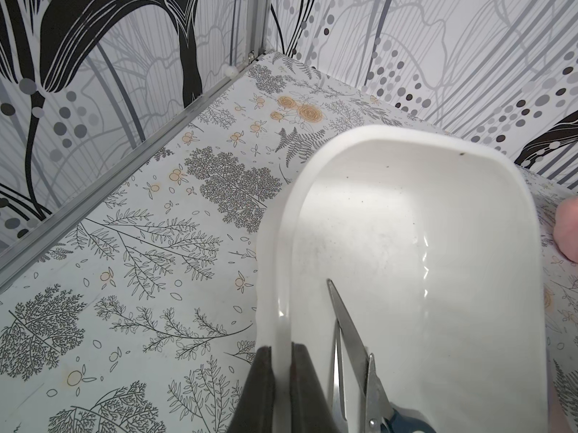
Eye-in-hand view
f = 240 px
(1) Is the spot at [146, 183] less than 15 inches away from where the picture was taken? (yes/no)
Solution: yes
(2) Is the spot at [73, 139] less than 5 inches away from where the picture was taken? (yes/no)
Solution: no
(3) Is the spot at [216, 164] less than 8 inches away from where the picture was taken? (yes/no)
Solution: no
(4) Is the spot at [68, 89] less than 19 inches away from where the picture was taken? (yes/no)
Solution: yes
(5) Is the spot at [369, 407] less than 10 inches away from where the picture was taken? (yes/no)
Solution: yes
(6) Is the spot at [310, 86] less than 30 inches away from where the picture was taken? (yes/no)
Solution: yes
